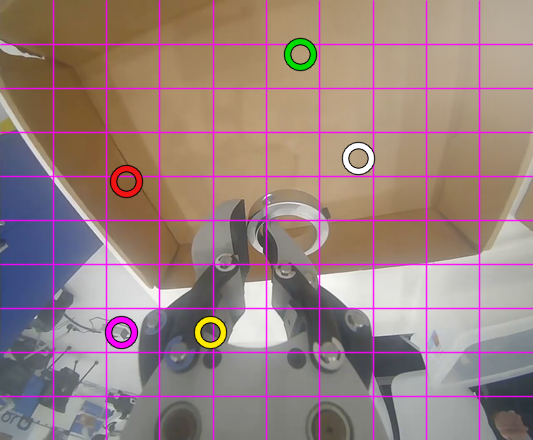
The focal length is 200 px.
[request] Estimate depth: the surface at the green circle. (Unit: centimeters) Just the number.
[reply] 14.1
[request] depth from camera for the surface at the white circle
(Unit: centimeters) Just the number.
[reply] 17.9
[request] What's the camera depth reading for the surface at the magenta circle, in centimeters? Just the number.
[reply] 211.2
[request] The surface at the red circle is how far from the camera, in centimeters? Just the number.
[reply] 19.4
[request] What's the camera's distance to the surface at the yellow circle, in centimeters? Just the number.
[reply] 7.1
